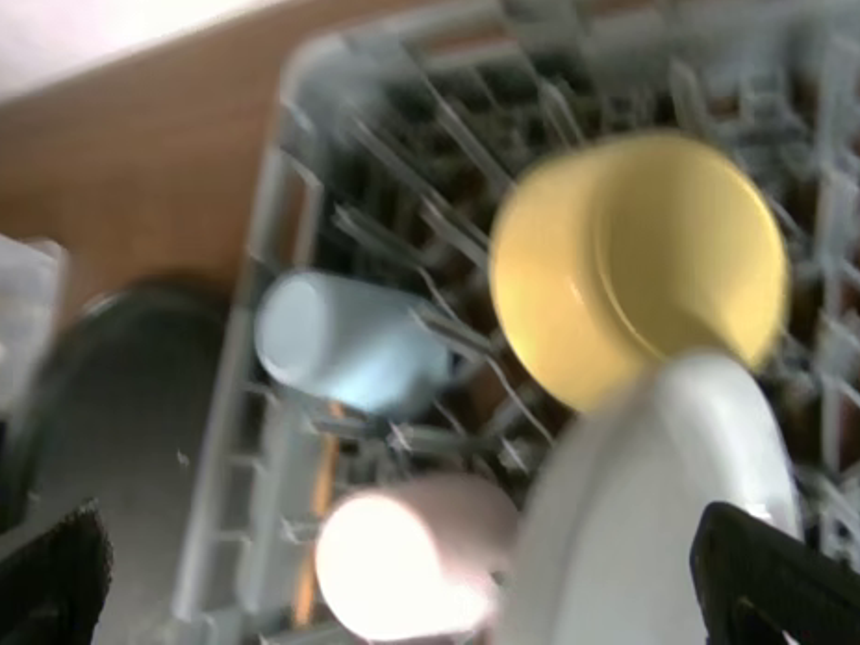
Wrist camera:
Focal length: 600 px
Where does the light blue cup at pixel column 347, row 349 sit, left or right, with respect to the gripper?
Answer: The light blue cup at pixel column 347, row 349? left.
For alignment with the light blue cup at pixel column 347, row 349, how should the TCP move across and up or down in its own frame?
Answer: You'd move 23 millimeters to the left and 65 millimeters down.
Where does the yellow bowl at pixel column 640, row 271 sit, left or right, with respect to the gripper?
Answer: The yellow bowl at pixel column 640, row 271? right.
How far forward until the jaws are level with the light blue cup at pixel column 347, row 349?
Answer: 182 millimeters or so.
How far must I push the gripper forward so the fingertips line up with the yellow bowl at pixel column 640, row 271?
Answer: Around 127 millimeters to go.
